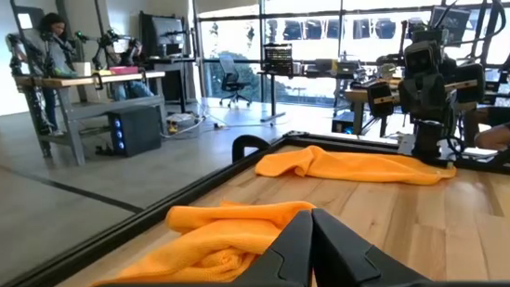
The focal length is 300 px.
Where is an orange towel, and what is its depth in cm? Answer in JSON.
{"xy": [370, 167], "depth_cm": 65.4}
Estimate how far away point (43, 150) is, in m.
3.28
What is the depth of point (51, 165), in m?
3.06
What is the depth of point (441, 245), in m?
0.41
